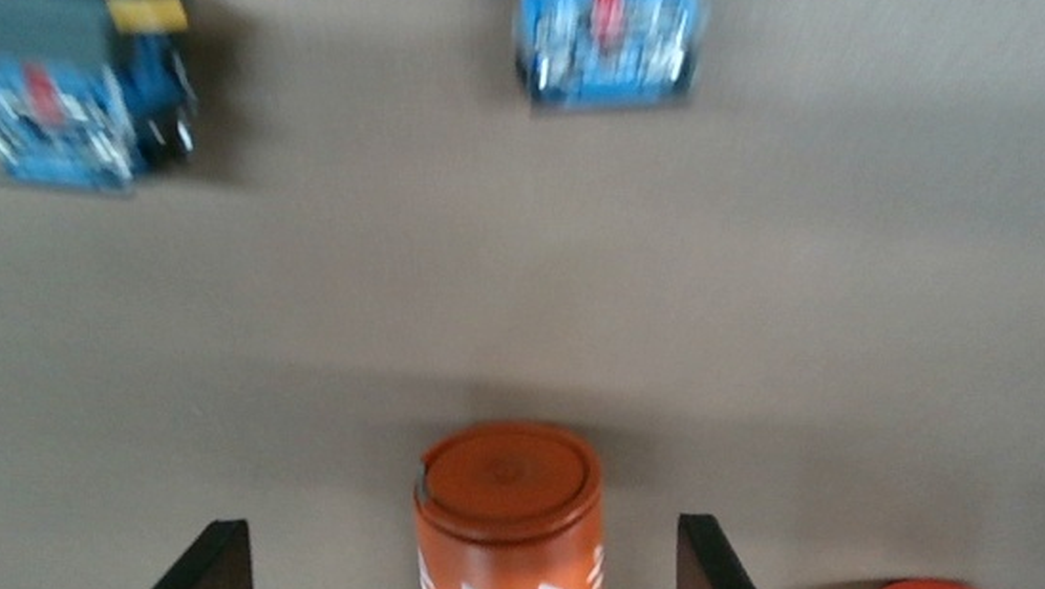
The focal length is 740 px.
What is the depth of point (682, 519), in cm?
14.5
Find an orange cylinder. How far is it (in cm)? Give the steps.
Pixel: (511, 490)
Opposite edges: (419, 564), (602, 564)
Size in the image = 602 − 419 = 183 px
Physical size ≈ 4.1 cm
Distance from the camera = focal length × physical size / size in the image = 740 × 4.1 / 183 = 16.6 cm
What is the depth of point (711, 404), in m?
0.190
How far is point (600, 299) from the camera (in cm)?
18.2
